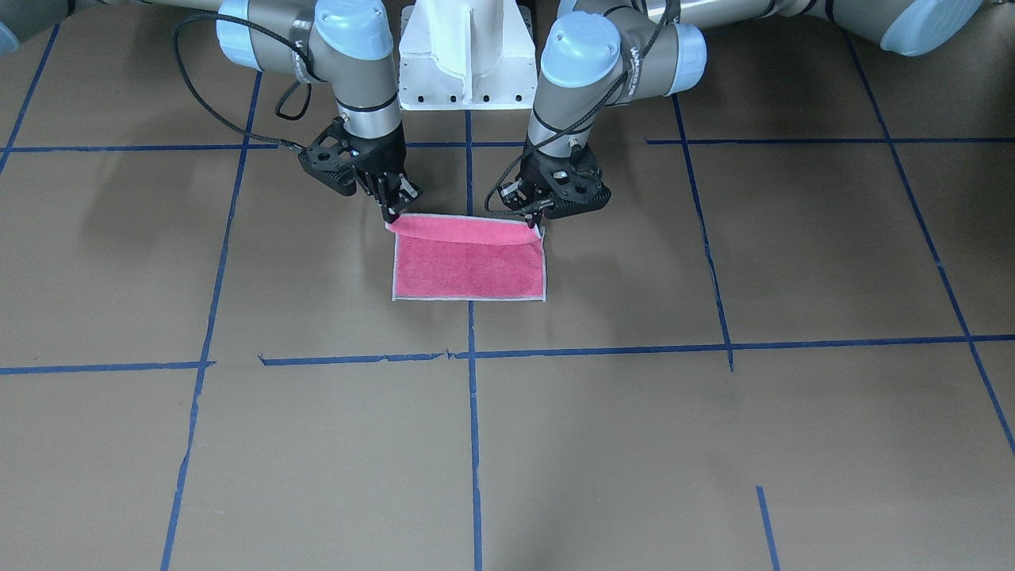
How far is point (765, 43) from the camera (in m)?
1.13
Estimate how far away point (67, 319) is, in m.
0.83
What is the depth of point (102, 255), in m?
0.88
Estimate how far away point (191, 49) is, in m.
1.06
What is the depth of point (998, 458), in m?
0.81
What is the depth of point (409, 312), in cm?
85.4
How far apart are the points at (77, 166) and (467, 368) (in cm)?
76.0
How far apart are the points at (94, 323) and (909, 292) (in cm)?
129.5
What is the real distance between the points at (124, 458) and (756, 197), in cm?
107.0
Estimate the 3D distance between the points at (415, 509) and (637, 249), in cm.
53.2
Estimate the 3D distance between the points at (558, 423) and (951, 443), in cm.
58.7
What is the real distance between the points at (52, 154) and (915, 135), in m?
1.57
